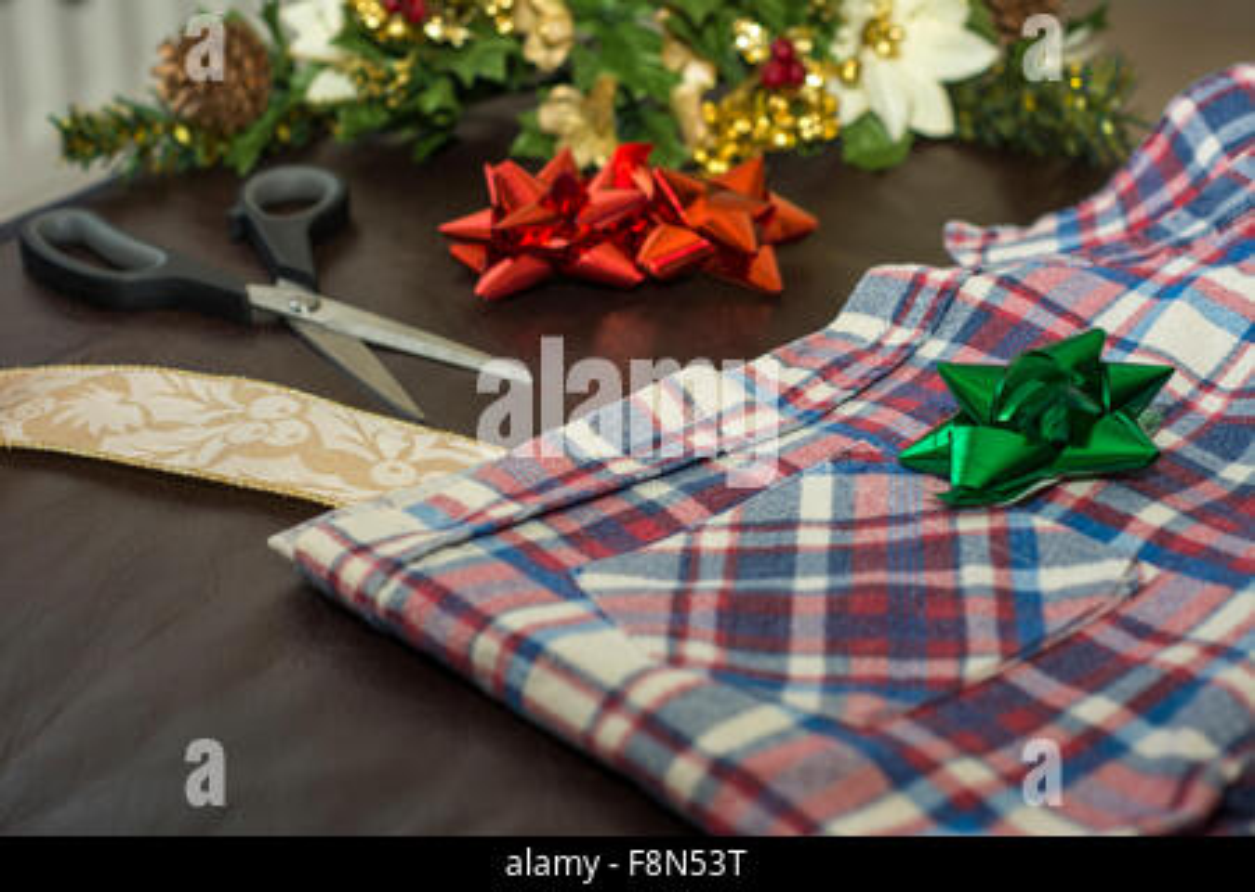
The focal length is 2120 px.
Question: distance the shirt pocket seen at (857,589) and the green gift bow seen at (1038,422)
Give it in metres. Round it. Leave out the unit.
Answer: 0.08

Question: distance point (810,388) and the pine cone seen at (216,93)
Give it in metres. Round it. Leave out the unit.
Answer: 0.32

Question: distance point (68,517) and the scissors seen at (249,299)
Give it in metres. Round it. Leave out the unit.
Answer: 0.13

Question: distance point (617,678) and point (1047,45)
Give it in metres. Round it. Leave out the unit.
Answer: 0.46

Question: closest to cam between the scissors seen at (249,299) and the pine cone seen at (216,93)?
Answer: scissors

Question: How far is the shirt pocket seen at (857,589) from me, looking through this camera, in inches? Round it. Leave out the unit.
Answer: 24

